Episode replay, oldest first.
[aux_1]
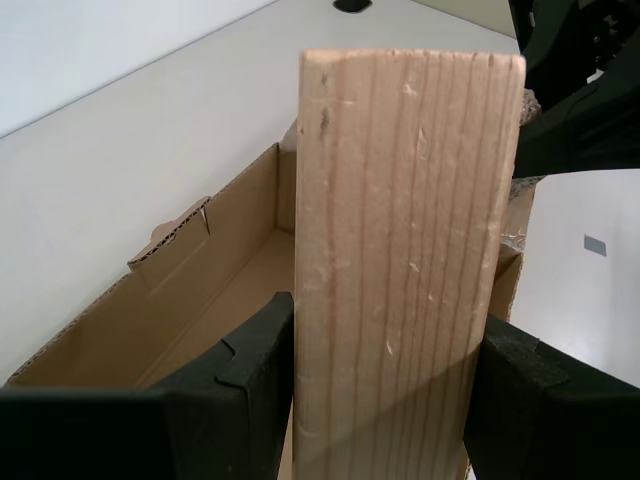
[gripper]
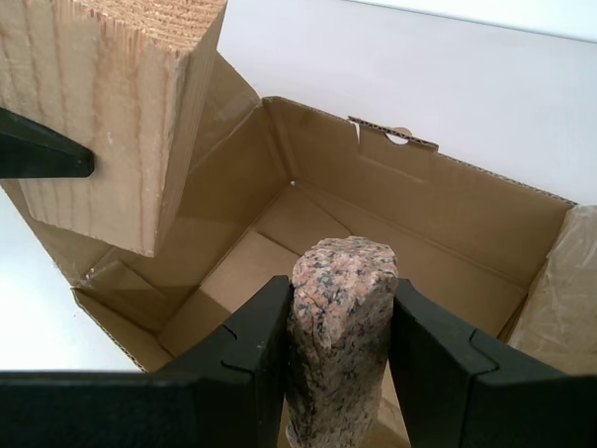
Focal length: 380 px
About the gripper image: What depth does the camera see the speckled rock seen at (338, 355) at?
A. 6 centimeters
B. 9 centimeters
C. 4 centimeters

B. 9 centimeters

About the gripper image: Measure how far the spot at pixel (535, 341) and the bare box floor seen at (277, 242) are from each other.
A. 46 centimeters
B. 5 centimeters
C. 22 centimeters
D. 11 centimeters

C. 22 centimeters

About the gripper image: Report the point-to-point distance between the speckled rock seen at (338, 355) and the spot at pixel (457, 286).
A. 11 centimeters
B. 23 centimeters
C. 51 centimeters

B. 23 centimeters

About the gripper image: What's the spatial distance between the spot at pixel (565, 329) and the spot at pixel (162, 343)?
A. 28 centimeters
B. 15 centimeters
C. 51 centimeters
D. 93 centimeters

A. 28 centimeters

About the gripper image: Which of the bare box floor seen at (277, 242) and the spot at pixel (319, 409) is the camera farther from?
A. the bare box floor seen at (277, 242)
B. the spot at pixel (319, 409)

A. the bare box floor seen at (277, 242)

